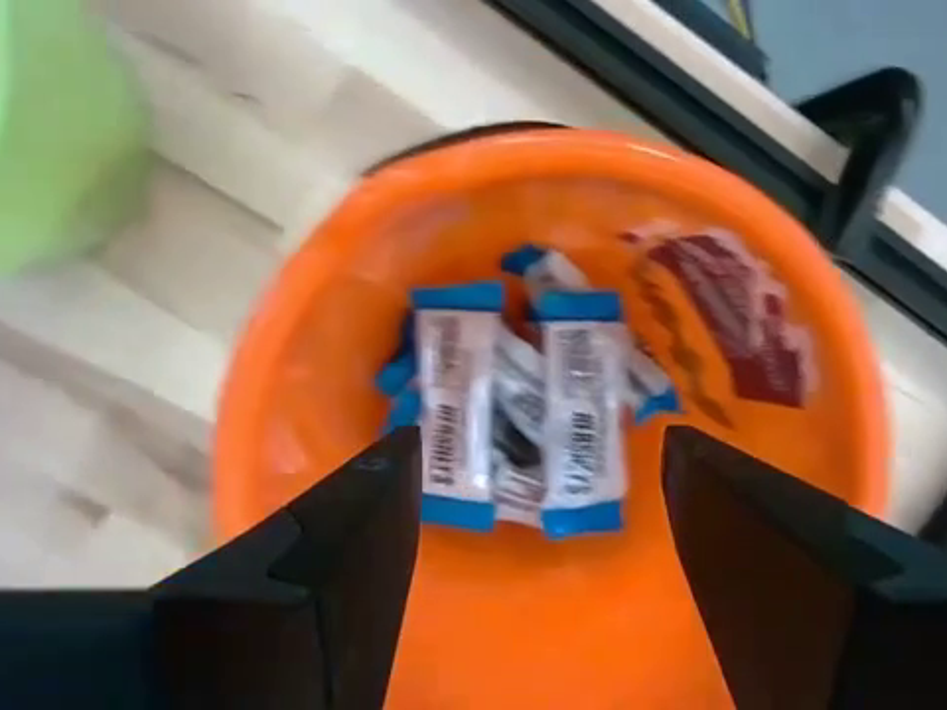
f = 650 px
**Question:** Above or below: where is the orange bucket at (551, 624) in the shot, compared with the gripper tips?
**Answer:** Below

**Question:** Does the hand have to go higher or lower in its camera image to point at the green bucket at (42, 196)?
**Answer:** Up

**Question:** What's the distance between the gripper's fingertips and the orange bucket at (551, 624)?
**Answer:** Approx. 6.1in

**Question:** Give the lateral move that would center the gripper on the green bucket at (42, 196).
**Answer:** 5.8in left

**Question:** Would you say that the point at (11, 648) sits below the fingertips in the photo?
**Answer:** Yes

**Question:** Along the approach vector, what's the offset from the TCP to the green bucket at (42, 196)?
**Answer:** Approx. 3.9in

